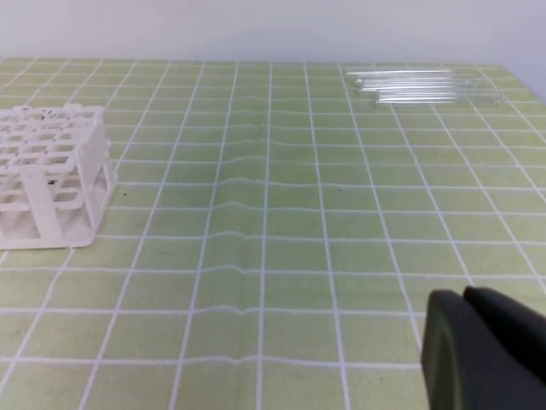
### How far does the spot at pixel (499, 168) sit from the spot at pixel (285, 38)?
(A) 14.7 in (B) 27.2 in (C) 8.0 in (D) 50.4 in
A

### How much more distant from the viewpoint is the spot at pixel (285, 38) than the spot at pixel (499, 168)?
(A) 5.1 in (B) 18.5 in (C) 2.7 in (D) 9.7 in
D

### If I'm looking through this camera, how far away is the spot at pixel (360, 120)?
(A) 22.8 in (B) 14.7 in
A

